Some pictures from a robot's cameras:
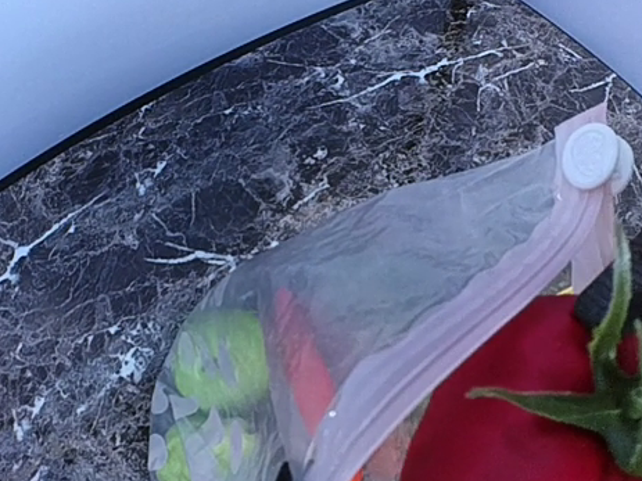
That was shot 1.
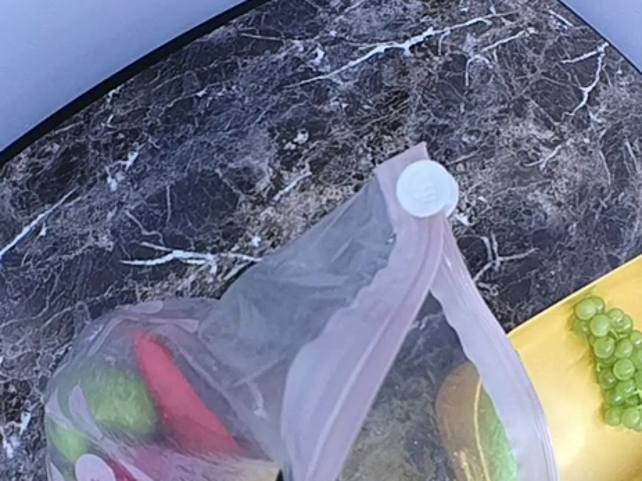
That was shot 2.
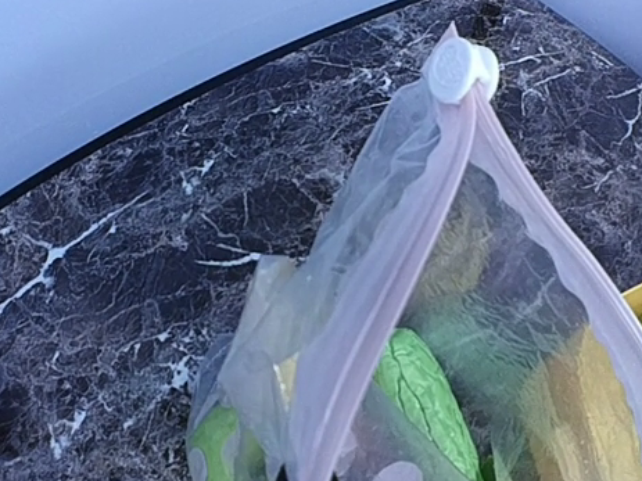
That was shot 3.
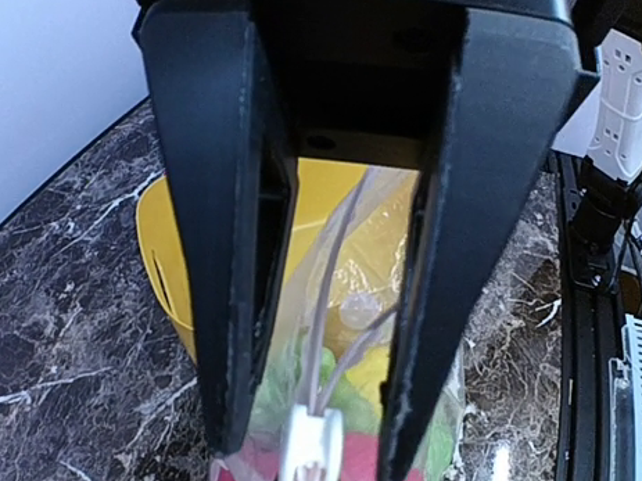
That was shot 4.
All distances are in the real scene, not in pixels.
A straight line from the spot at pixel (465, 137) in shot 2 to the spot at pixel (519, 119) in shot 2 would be 7.5 cm long.
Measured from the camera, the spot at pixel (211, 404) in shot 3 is 32.3 cm away.
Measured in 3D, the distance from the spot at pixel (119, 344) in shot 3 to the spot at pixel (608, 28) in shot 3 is 79.1 cm.
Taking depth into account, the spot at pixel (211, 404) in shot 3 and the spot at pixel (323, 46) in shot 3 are 40.7 cm apart.
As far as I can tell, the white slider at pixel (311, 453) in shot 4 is 7.7 cm from the camera.
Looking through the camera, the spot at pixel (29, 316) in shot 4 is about 45.0 cm away.
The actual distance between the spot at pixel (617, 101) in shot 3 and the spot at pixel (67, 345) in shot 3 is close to 67.9 cm.
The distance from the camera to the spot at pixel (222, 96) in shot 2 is 44.1 cm.
